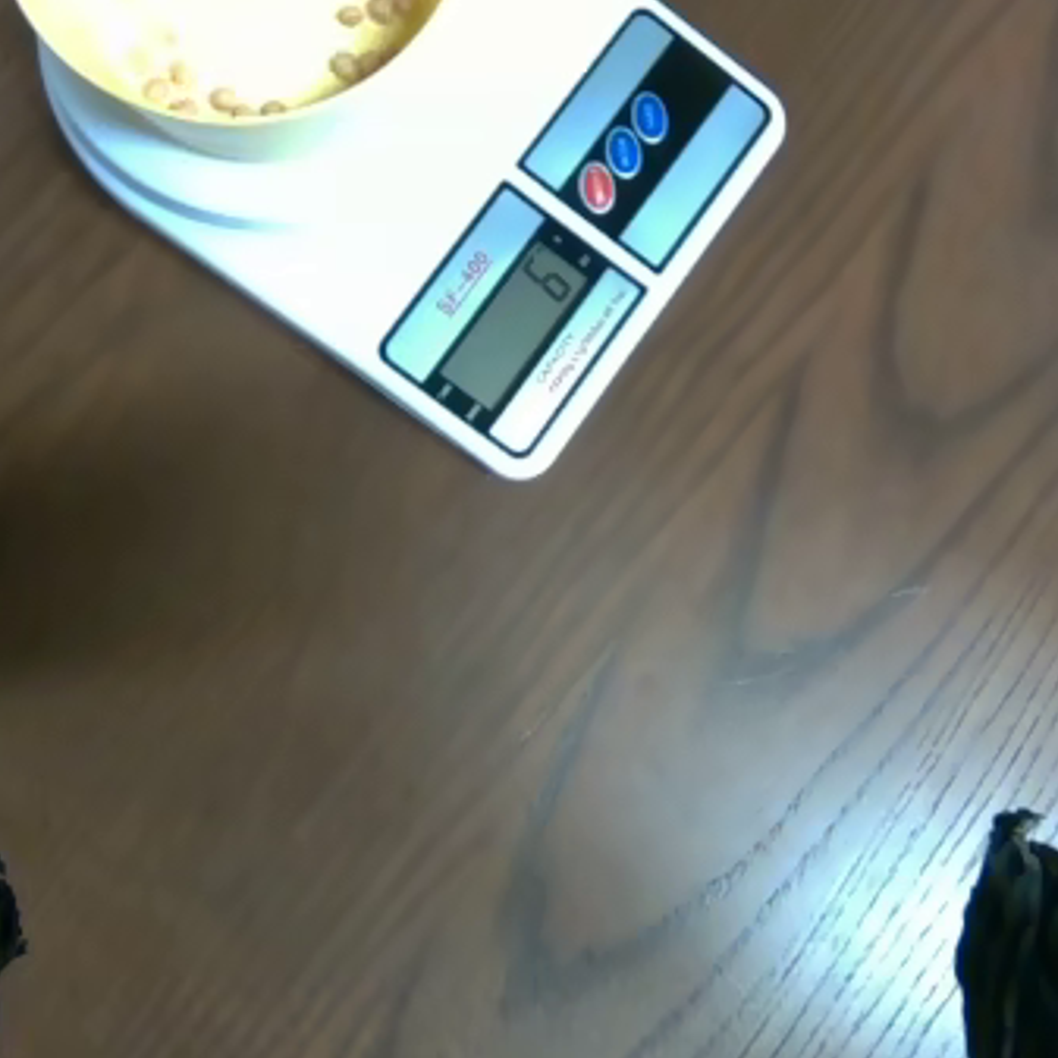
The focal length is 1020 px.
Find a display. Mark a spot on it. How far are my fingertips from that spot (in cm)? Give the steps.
Where the fingertips would meet: pixel (485, 898), depth: about 9.5 cm
Display: pixel (544, 284), depth: about 31.2 cm
Forward = object depth - fingertip depth = 31.2 - 9.5 = 21.7 cm
Right of the fingertips: about 1.6 cm
Down from the fingertips: about -11.1 cm
Total distance = sqrt(forward^2 + right^2 + down^2) = sqrt(21.7^2 + 1.6^2 + (-11.1)^2) = 24.4 cm
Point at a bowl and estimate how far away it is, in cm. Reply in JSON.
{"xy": [246, 54], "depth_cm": 29.0}
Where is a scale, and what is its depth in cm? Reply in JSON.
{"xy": [469, 240], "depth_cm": 31.0}
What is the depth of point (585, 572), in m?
0.32
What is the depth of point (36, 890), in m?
0.30
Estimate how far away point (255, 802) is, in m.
0.31
